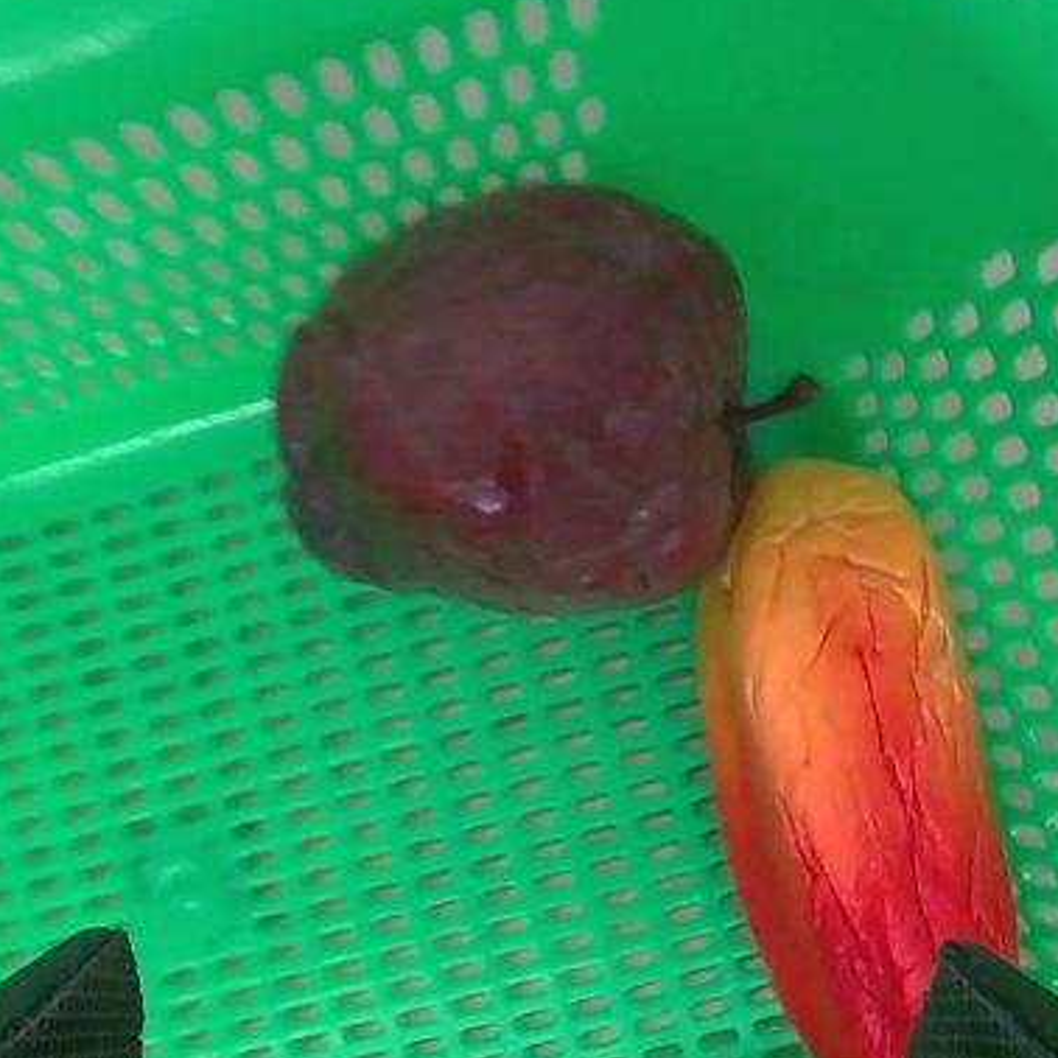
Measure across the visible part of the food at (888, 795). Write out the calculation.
Real span ~ 4.4 cm
Opposite edges: (726, 828), (987, 776)
Span in pixels = sqrt((987 - 726)**2 + (828 - 776)**2) = 266 px
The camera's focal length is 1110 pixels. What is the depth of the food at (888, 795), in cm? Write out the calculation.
Depth = focal length * real span / span in pixels = 1110 * 4.4 / 266 = 18.4 cm
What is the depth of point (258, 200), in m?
0.17
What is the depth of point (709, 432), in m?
0.17
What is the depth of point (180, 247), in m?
0.18
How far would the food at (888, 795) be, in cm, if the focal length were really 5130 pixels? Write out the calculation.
Depth = focal length * real span / span in pixels = 5130 * 4.4 / 266 = 84.9 cm
